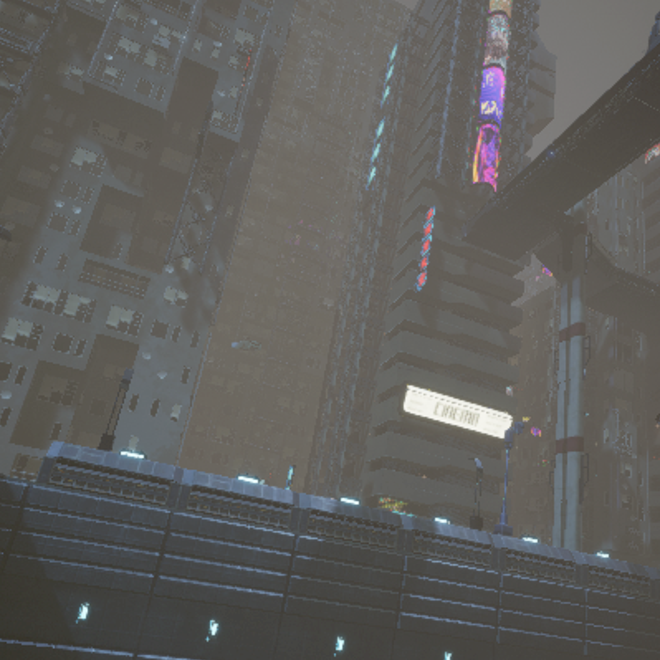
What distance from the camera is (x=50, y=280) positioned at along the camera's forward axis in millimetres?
39529

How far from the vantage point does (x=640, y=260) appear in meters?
60.6

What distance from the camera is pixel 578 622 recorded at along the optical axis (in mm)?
28335

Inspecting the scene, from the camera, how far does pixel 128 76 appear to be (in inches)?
1744

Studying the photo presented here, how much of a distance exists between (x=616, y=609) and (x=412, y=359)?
23505 millimetres

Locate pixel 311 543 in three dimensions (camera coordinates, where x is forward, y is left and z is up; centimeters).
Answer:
(2500, 88, -1059)

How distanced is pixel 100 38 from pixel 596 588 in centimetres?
5287

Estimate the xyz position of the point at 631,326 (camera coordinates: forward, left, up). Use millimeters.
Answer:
(52970, -30228, 75)

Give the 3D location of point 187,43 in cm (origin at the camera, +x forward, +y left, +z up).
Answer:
(4743, 1171, 2326)

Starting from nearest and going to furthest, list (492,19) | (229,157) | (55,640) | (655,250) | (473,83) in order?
(55,640)
(229,157)
(473,83)
(655,250)
(492,19)

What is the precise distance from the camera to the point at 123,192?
145ft

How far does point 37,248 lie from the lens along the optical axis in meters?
40.0

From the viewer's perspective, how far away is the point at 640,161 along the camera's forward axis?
6655cm

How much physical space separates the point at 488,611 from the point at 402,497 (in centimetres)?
1352

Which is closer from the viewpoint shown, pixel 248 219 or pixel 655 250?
pixel 655 250

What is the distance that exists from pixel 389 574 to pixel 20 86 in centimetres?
4208

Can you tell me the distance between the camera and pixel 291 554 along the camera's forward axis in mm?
24881

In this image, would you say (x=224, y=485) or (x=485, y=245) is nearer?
(x=224, y=485)

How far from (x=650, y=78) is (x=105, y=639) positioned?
41909 millimetres

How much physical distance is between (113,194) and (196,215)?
7.54 meters

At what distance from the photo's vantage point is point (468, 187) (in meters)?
53.7

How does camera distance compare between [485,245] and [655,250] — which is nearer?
[485,245]

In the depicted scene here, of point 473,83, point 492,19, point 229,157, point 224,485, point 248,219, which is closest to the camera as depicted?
point 224,485
